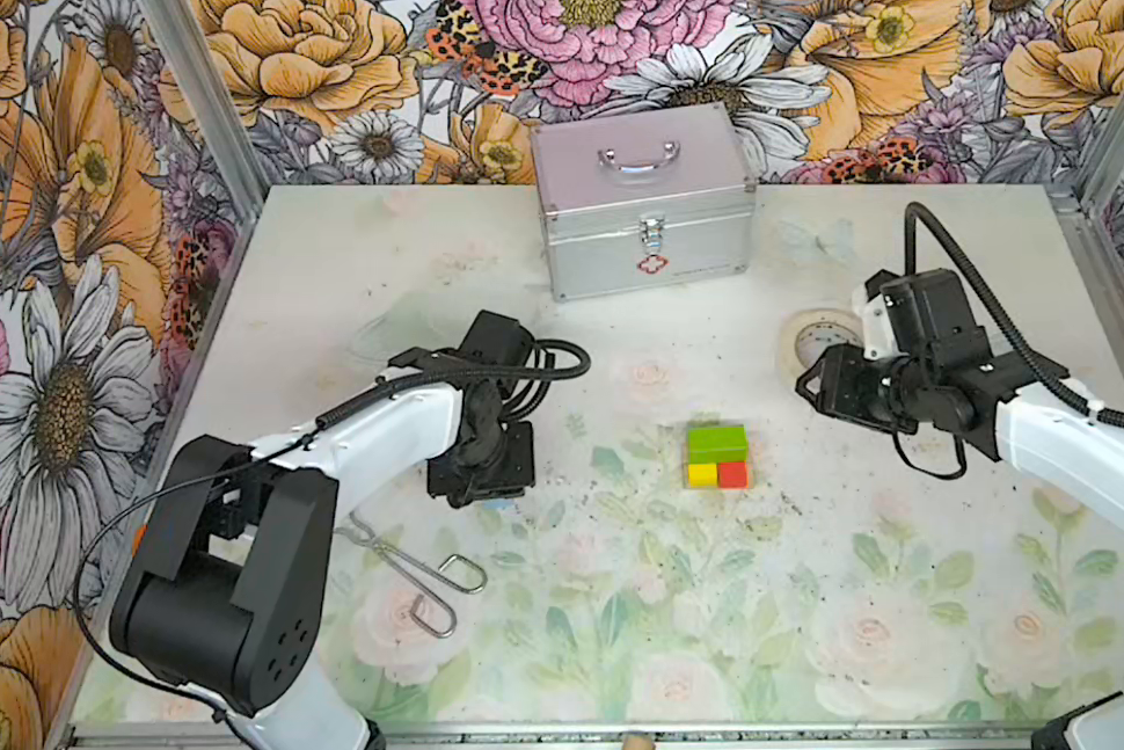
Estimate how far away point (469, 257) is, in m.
1.15
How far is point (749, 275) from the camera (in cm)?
115.1
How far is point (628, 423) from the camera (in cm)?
99.9
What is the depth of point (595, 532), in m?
0.92
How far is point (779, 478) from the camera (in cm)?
96.1
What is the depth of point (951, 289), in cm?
70.1
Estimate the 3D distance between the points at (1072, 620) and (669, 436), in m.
0.44
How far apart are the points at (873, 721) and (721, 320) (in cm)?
47.0
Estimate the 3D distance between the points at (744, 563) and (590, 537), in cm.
16.0
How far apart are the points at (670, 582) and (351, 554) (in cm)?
32.5
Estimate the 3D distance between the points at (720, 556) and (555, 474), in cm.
19.6
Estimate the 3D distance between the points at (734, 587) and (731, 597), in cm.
1.4
